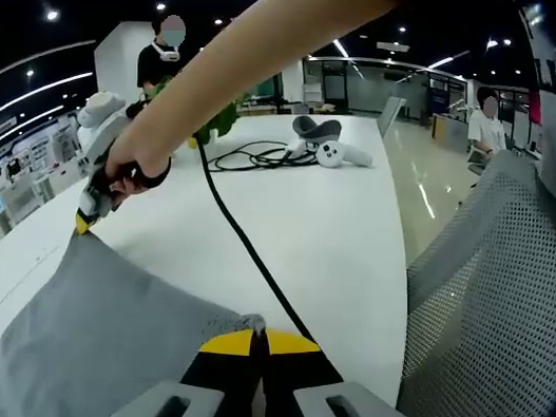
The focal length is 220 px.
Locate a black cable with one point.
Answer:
[251, 249]

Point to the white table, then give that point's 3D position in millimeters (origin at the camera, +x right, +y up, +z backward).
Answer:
(349, 234), at (94, -33, -282)

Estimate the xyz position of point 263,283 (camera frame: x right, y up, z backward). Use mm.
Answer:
(-15, -76, -219)

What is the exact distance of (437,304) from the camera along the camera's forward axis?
159mm

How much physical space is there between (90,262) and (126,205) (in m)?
0.251

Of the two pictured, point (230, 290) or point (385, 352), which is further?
point (230, 290)

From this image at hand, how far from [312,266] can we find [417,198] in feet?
7.765

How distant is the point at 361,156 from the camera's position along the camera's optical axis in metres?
0.498

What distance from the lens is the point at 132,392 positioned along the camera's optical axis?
0.323 feet

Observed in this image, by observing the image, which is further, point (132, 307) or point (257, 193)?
point (257, 193)

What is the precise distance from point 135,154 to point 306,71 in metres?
6.868

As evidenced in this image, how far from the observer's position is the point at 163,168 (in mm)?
210

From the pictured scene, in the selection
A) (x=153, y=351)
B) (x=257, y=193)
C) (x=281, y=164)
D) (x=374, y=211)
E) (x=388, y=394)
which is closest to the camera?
(x=388, y=394)

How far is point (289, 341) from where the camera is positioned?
8.8 centimetres

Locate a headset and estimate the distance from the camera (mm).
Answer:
(315, 132), 636 mm

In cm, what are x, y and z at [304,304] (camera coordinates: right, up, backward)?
(2.5, -8.8, -19.3)

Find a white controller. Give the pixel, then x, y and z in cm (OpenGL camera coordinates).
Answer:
[337,156], at (13.5, 11.9, -49.2)

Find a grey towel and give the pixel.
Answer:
(96,341)

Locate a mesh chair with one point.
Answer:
[507,309]

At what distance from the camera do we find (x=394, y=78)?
192.61 inches

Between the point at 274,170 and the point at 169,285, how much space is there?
0.364 meters

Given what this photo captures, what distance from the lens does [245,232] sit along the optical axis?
0.300 meters

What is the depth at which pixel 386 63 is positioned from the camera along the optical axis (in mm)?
4772
